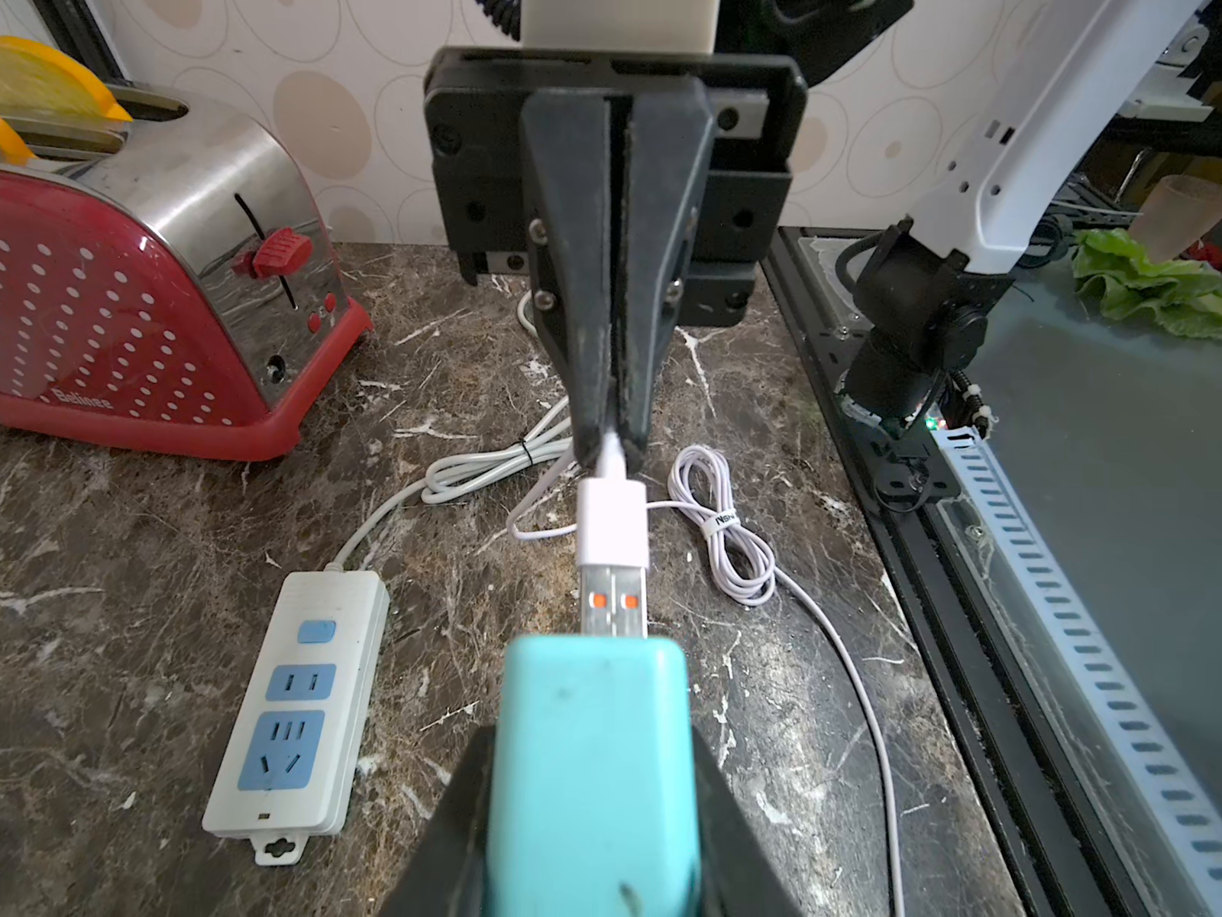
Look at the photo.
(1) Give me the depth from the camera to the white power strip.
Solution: 27.4 cm
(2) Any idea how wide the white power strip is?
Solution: 6.5 cm
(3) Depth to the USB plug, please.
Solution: 9.6 cm
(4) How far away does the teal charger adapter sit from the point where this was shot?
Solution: 6.5 cm
